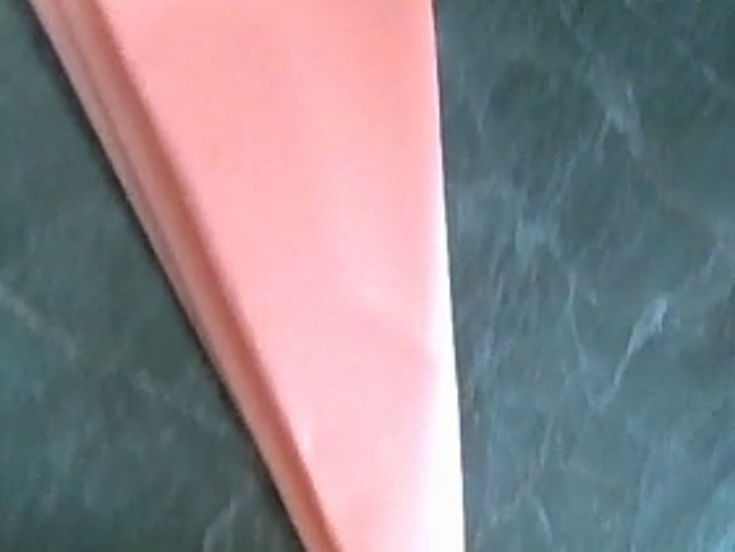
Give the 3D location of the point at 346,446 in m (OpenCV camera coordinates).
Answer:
(-0.002, 0.014, 0.088)

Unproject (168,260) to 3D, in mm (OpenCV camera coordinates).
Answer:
(-15, -1, 82)

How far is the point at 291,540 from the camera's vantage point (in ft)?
0.282

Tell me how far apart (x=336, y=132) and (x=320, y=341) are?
18 mm

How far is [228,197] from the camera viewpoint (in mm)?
84

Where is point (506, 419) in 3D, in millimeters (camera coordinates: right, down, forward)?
(13, 14, 96)

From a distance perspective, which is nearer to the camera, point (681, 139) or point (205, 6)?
point (205, 6)

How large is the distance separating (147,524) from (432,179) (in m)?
0.038

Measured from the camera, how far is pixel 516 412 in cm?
9.7

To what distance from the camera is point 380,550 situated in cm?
8.9

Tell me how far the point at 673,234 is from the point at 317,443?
4.6 centimetres

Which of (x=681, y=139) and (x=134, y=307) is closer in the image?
(x=134, y=307)

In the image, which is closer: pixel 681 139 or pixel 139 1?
pixel 139 1

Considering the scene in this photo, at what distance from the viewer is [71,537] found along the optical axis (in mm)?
78

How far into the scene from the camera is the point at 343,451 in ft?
0.287

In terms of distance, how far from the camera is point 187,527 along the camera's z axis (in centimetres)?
8.2

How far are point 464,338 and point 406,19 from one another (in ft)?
0.095

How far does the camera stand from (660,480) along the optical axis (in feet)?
0.344

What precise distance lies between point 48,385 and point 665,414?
61mm

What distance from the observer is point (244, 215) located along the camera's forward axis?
0.085 metres
